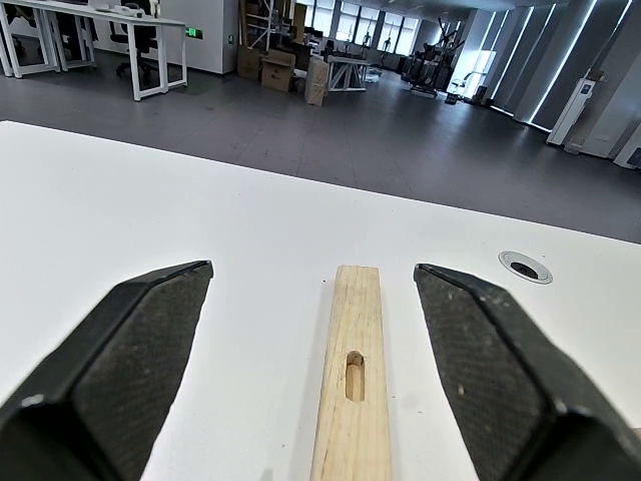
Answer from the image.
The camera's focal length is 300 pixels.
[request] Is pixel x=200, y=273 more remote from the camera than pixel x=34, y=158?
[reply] no
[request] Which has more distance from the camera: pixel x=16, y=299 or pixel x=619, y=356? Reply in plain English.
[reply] Pixel x=619, y=356 is further away.
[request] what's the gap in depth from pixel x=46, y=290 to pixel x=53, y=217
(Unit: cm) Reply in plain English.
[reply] Just about 6.0 cm.
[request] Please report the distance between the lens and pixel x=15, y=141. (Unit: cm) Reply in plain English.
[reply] Close to 35.4 cm.
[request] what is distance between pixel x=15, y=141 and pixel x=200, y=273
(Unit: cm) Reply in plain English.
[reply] About 44.3 cm, straight-line.
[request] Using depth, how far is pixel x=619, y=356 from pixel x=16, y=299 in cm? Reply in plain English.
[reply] My estimate is 45.3 cm.
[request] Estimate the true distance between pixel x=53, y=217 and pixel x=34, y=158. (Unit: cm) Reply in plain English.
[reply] About 13.3 cm.
